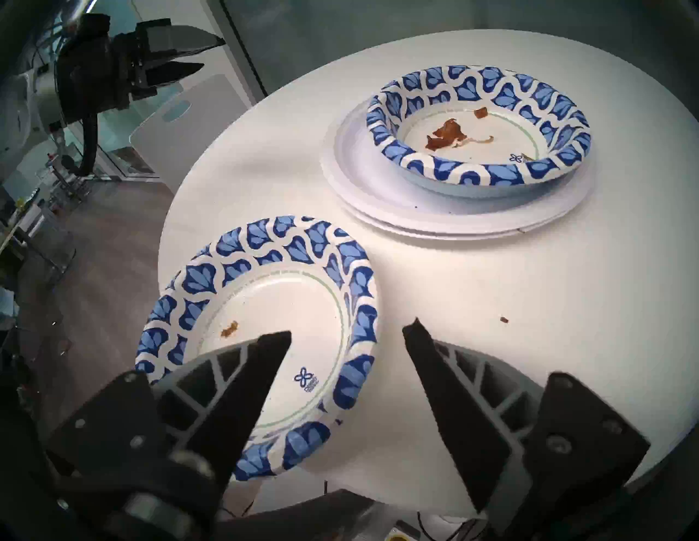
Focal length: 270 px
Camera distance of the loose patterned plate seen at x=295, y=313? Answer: 21 cm
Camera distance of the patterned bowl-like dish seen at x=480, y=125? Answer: 25 cm
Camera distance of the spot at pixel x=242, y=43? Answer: 96 cm
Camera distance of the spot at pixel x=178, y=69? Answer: 27 cm
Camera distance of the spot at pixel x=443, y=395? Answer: 8 cm
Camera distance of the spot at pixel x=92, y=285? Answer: 187 cm
